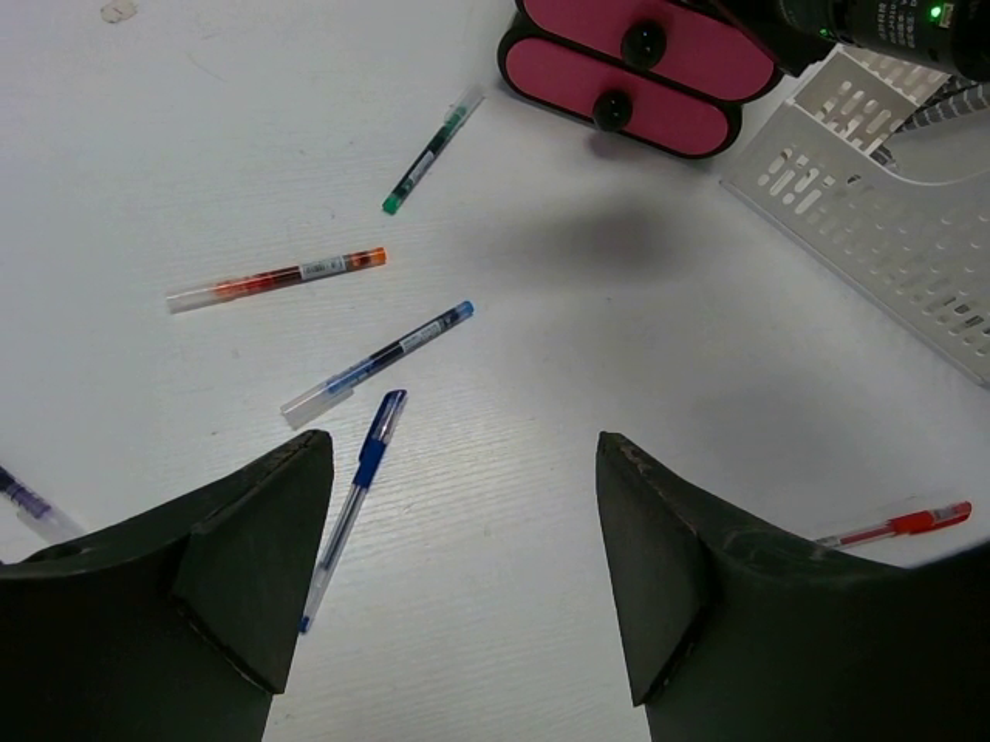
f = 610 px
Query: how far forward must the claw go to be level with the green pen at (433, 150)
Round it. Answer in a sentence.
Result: In the gripper's forward direction, the gap from the tips to the green pen at (433, 150) measures 0.34 m.
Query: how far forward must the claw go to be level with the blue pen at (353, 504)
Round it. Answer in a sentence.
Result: In the gripper's forward direction, the gap from the tips to the blue pen at (353, 504) measures 0.09 m.
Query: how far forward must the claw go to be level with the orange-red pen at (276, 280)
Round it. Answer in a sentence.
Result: In the gripper's forward direction, the gap from the tips to the orange-red pen at (276, 280) measures 0.22 m.
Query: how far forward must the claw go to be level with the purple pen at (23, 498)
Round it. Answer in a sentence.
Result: In the gripper's forward direction, the gap from the tips to the purple pen at (23, 498) measures 0.07 m.
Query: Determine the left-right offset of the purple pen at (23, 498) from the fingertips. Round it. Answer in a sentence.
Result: I need to move sideways to line up with the purple pen at (23, 498), and the move is 0.25 m to the left.
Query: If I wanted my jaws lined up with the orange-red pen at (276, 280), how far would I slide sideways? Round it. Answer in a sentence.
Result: Taken left-right from the claw, the orange-red pen at (276, 280) is located 0.13 m to the left.
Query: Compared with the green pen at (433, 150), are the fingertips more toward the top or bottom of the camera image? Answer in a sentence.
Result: The fingertips are nearer the bottom of the camera image than the green pen at (433, 150).
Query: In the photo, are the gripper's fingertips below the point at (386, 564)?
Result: No.
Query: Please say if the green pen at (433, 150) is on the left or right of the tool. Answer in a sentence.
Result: Compared with the jaws, the green pen at (433, 150) is off to the left.
